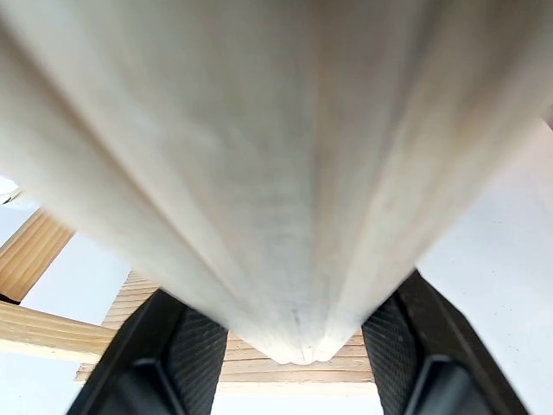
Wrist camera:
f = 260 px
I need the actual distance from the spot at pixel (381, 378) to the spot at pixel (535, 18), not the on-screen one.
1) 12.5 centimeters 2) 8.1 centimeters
2) 8.1 centimeters
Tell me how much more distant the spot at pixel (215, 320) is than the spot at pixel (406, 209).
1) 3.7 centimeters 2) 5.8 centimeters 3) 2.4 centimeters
3) 2.4 centimeters
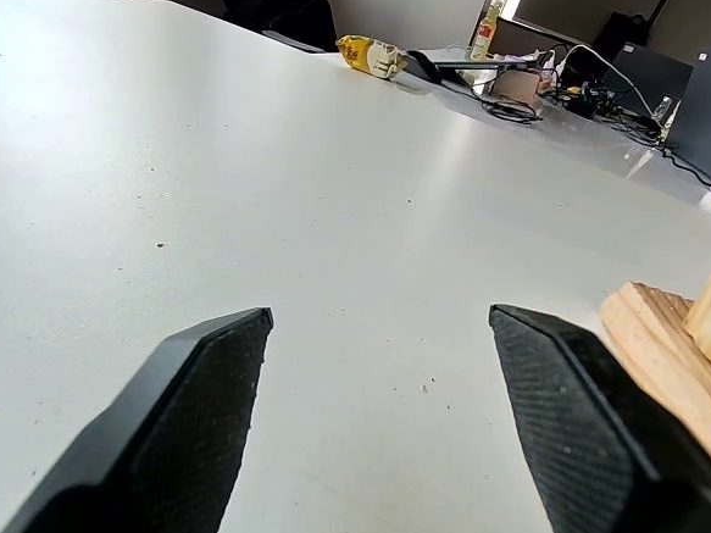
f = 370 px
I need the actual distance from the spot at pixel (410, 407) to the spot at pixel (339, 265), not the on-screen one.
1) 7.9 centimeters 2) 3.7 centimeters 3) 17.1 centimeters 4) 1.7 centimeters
1) 7.9 centimeters
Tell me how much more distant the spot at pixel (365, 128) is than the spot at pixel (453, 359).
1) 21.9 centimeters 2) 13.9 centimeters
1) 21.9 centimeters
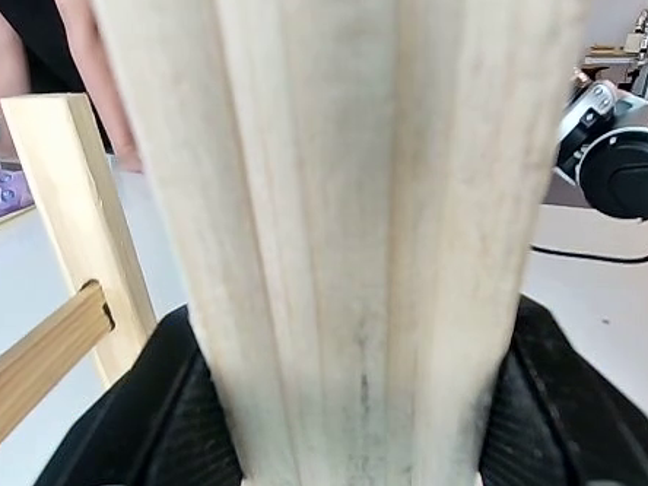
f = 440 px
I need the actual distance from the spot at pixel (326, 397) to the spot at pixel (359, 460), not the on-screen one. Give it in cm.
1.5 centimeters.
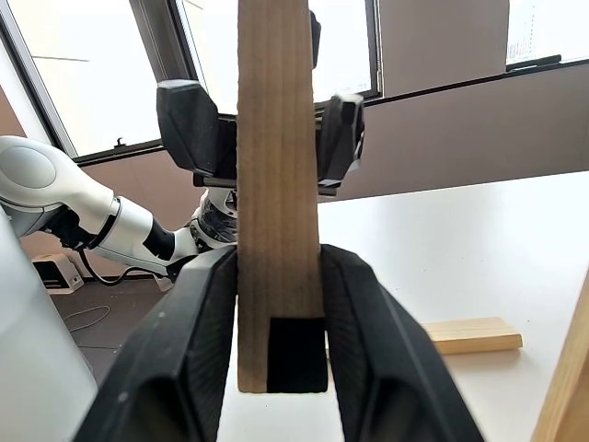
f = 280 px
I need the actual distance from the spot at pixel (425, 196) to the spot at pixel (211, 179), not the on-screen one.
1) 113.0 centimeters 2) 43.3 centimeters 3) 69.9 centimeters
3) 69.9 centimeters
